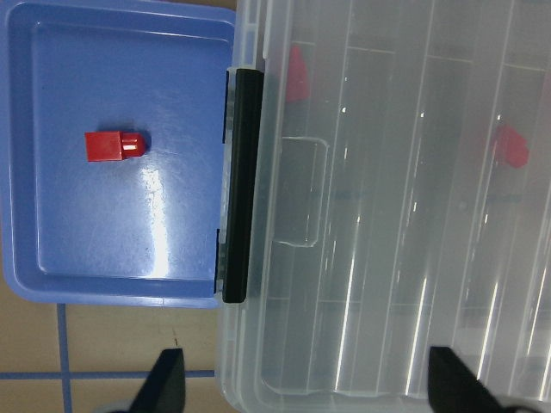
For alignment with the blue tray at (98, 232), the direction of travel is left.
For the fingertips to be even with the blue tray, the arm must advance 31 cm.
